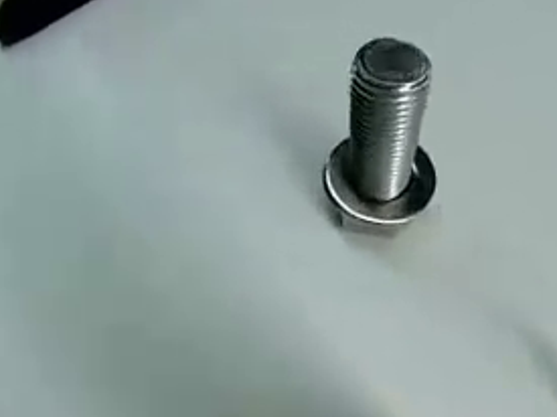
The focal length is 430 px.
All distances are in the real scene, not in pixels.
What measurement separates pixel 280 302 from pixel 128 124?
0.119 meters

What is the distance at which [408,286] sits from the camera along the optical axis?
14.3 cm

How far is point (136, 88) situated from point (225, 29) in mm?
58

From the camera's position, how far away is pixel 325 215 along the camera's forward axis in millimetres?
160

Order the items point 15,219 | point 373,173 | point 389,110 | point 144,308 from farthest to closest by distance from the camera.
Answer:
point 15,219 > point 144,308 > point 373,173 > point 389,110

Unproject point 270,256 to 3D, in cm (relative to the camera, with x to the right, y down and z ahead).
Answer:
(-0.3, 1.7, 15.6)

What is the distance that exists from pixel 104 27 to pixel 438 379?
27.9 cm

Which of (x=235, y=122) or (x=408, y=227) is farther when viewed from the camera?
(x=235, y=122)

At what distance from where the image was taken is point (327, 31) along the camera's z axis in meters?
0.213

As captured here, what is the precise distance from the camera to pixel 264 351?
0.457ft

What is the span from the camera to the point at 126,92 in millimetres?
212

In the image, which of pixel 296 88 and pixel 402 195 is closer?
pixel 402 195

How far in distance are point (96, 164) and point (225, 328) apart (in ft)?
0.345

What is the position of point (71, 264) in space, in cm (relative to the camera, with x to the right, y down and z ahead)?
(-9.0, 2.0, 16.8)

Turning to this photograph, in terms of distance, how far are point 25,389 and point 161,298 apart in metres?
0.075

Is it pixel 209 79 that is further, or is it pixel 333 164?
pixel 209 79

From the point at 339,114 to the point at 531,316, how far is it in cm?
11.5

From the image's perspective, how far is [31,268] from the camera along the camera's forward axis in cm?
17.1

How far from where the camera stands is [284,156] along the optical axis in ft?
0.576

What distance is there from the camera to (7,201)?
0.193m

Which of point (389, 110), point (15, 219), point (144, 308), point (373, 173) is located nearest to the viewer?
point (389, 110)

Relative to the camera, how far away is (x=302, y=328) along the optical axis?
141 mm

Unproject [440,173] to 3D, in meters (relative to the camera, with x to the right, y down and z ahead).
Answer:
(0.064, -0.016, 0.163)
